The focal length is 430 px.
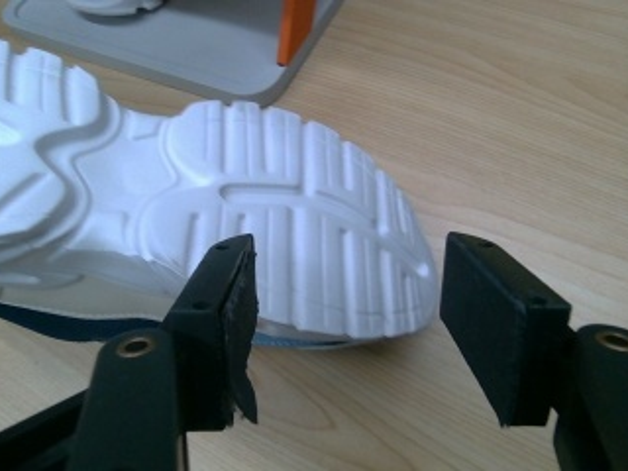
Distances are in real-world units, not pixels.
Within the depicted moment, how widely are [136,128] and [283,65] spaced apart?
0.445 ft

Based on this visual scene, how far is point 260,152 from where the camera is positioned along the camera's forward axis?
0.546 ft

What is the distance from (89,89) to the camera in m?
0.157

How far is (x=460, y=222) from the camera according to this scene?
0.221m

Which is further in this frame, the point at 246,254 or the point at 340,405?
the point at 340,405

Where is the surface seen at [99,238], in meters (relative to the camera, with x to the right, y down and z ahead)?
(-0.068, 0.001, 0.135)

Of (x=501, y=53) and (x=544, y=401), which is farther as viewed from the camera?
(x=501, y=53)

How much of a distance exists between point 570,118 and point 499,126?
40 mm

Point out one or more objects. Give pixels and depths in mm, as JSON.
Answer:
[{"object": "white ridged sole", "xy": [197, 207], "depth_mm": 144}]

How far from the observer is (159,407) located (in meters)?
0.054

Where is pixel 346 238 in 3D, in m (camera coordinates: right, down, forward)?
(0.012, 0.001, 0.160)

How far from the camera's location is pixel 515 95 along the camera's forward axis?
25.4cm

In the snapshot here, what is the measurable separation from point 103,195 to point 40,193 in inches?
0.70

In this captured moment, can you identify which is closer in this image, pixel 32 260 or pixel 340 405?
pixel 32 260

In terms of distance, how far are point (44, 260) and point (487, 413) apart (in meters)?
0.180

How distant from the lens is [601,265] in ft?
0.666

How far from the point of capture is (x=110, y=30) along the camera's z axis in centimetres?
30.7

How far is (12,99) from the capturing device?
143mm
